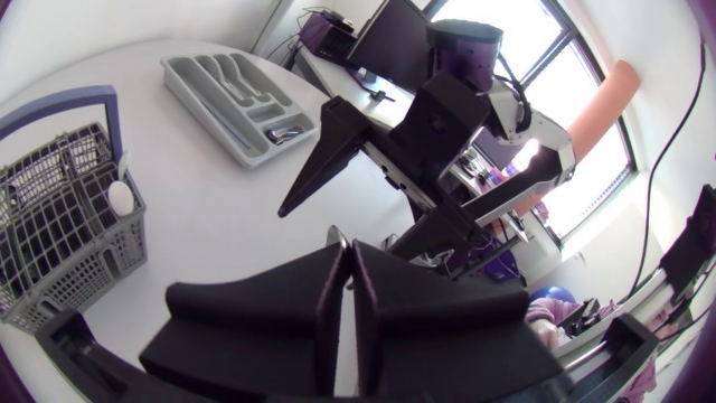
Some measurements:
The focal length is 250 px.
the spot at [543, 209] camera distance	2.443 m
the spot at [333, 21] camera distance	1.154 m
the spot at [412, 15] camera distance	1.054 m
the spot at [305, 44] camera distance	1.238 m
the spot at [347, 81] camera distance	1.246 m
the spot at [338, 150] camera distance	0.172 m
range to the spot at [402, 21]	1.067 m
